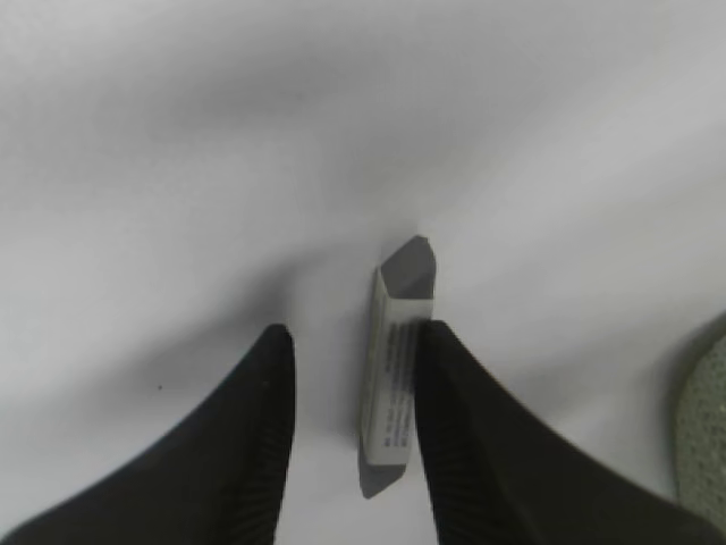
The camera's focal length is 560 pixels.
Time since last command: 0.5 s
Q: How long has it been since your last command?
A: 0.5 s
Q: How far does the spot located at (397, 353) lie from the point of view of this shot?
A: Approximately 11.5 cm.
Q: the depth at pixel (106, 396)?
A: It's about 12.6 cm away.
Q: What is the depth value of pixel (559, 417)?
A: 14.4 cm from the camera.
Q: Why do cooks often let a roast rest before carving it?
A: Resting helps the meat keep more of its juices when it is cut.
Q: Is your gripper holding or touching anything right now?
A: Possibly touching a small grey bar
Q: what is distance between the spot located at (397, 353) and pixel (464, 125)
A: 4.8 cm or so.
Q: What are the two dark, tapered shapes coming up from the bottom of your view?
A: They look like the fingers of my gripper.
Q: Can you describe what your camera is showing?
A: Two dark gripper fingers reach toward a small grey bar with dark, slanted ends on a pale surface, with part of a speckled, greenish-grey rounded object at the right edge.
